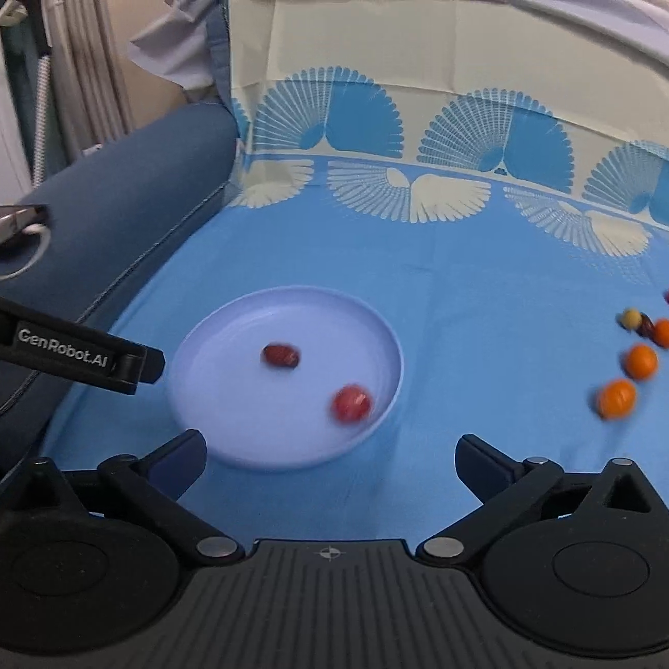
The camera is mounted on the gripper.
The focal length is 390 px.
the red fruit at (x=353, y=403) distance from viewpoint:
11.5 inches
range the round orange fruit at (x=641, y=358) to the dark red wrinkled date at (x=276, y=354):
14.4 inches
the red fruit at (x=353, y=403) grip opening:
1.2 inches
